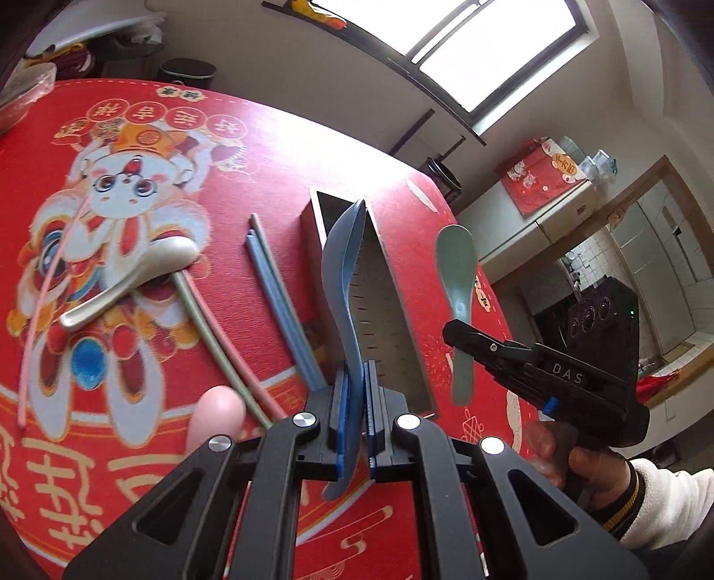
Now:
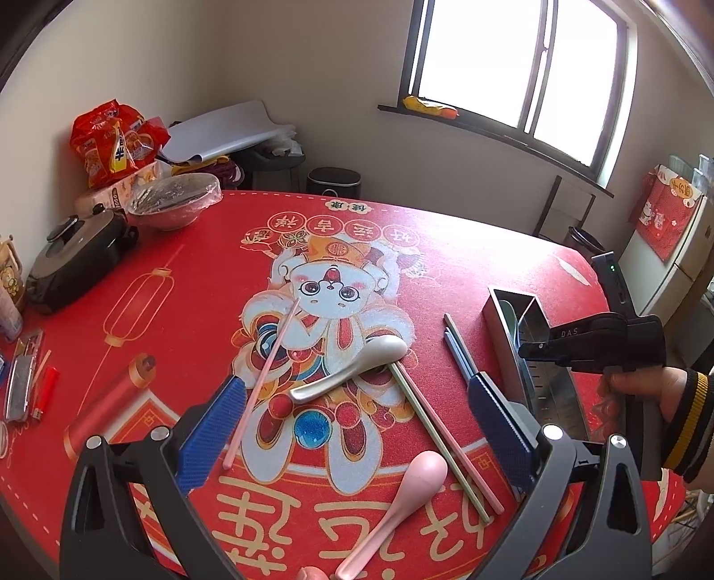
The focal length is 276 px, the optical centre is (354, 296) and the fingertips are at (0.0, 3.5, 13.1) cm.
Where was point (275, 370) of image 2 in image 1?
[53, 290]
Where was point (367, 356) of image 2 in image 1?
[146, 263]
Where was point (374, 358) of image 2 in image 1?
[154, 265]
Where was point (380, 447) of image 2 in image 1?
[162, 382]
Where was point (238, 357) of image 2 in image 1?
[22, 278]
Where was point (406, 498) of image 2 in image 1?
[196, 448]
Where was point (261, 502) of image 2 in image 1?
[62, 465]
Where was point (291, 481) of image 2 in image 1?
[78, 434]
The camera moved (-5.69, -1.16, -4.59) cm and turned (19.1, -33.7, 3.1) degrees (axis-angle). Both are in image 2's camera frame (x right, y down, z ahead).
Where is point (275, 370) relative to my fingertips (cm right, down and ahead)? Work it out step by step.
In image 1: (53, 290)
Lens distortion: too large to triangulate
Depth ~ 27.2 cm
Right of the camera ~ -8.3 cm
Down from the camera ~ 7.7 cm
From the fingertips = (right, down, depth) - fingertips = (-8.3, 7.7, 27.2) - (0.0, 3.5, 13.1) = (-8.3, 4.2, 14.1) cm
Between the fingers? no
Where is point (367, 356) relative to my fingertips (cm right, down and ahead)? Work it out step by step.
In image 1: (146, 263)
Lens distortion: too large to triangulate
Depth ~ 28.2 cm
Right of the camera = (x - centre x) * depth / focal length = (367 - 354) * 28.2 / 276 = 1.3 cm
Down from the camera = (y - centre y) * depth / focal length = (356 - 296) * 28.2 / 276 = 6.1 cm
From the fingertips = (right, down, depth) - fingertips = (1.3, 6.1, 28.2) - (0.0, 3.5, 13.1) = (1.3, 2.6, 15.1) cm
Between the fingers? no
